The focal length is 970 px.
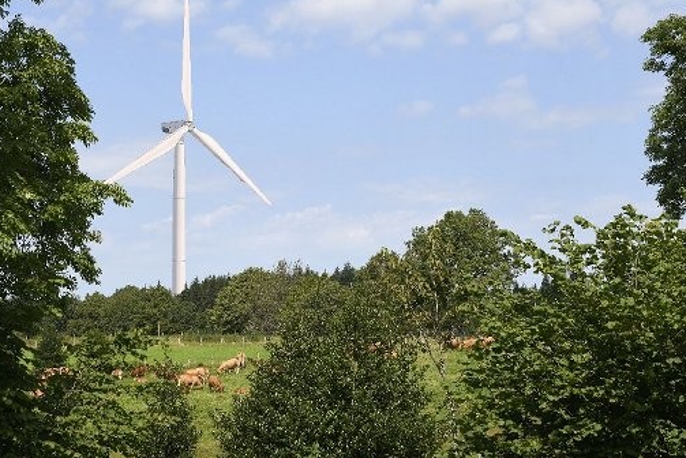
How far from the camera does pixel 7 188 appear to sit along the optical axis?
15.9 m

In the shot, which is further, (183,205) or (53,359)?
(183,205)

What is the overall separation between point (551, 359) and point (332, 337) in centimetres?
471

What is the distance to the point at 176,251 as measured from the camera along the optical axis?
67550mm

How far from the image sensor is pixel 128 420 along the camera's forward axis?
1974 cm

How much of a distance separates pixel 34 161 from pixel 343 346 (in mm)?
7362

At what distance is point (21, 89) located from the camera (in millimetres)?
16855

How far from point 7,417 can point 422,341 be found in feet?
33.4

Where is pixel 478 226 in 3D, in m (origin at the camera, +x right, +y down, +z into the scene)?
(10.26, -0.16, 74.95)

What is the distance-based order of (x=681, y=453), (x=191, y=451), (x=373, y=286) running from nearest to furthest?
(x=681, y=453)
(x=191, y=451)
(x=373, y=286)

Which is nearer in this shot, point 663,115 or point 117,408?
point 117,408

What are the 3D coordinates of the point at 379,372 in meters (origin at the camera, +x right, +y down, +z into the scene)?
(0.76, 2.98, 20.24)

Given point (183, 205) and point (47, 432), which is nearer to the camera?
point (47, 432)

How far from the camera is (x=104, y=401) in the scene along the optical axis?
1965cm

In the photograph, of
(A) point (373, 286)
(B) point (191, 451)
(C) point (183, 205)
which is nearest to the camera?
(B) point (191, 451)

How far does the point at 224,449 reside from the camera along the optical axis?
20.7m

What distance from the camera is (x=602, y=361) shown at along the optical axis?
17411mm

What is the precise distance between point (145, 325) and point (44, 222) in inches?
144

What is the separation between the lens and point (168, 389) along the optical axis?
939 inches

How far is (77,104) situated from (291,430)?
7848 millimetres

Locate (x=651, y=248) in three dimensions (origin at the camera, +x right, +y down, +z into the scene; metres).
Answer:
(5.51, 0.35, 17.81)

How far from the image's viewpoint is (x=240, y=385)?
48358 millimetres

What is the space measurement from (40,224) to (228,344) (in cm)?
6089
